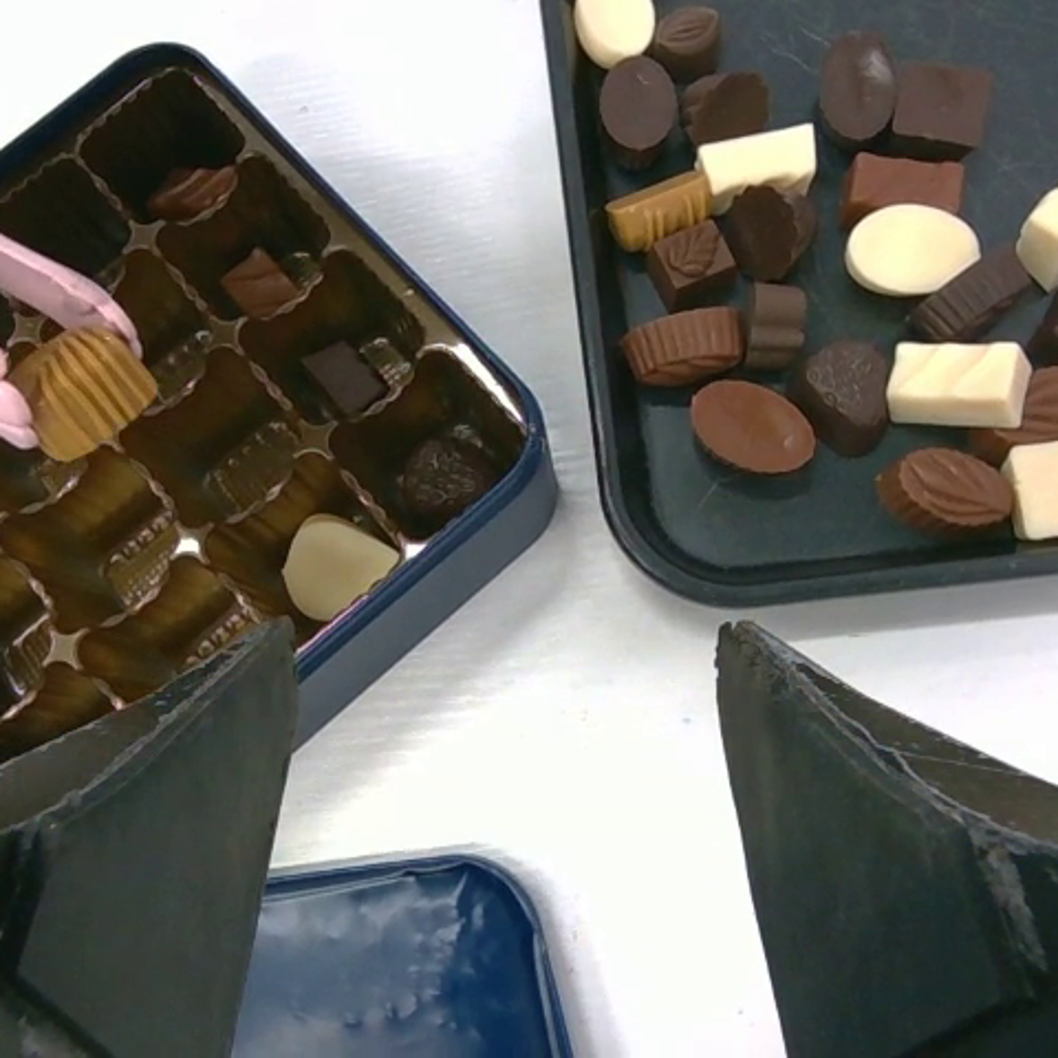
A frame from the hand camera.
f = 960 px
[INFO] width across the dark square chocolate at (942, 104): 2.8 cm
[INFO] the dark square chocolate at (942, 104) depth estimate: 29.6 cm
